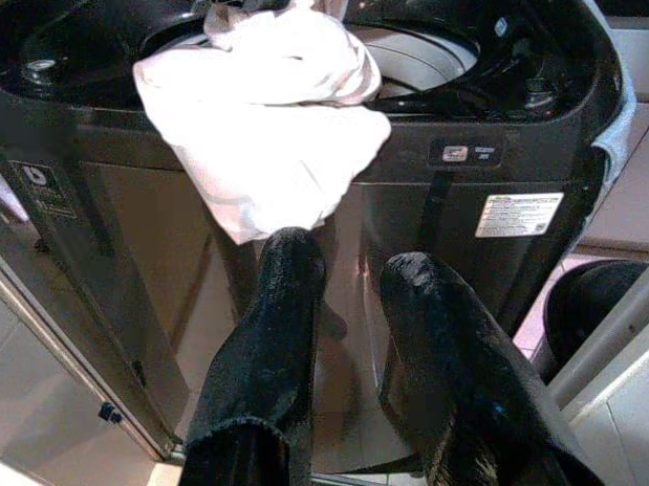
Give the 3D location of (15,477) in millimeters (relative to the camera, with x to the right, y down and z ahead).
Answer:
(-355, 269, 492)

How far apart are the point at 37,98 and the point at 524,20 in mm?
419

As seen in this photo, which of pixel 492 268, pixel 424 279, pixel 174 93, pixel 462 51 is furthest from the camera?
pixel 462 51

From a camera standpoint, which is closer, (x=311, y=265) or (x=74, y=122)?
(x=311, y=265)

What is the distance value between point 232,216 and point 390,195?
0.119 m

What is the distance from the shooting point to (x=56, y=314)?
0.504m

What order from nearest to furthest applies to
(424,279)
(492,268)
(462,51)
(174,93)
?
(424,279) < (174,93) < (492,268) < (462,51)

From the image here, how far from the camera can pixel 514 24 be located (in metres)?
0.412

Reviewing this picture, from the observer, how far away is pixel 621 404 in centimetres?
36.4

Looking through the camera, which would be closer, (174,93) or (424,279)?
(424,279)

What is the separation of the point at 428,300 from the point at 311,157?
22.4cm

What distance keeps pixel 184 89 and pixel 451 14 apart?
45.4 centimetres

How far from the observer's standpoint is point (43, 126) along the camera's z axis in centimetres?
32.4

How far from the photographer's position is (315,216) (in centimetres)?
31.0

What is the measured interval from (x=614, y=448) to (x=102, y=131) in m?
0.497

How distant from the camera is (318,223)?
321mm

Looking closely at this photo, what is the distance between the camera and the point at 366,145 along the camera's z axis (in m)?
0.285

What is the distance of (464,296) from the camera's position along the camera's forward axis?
7.5 centimetres

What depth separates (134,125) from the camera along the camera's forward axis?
0.309 m

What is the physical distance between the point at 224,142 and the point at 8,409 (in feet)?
1.392

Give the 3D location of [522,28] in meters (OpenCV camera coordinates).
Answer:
(0.183, -0.198, 0.389)

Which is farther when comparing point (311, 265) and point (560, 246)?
point (560, 246)

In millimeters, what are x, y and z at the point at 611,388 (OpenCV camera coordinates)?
(252, 128, 373)
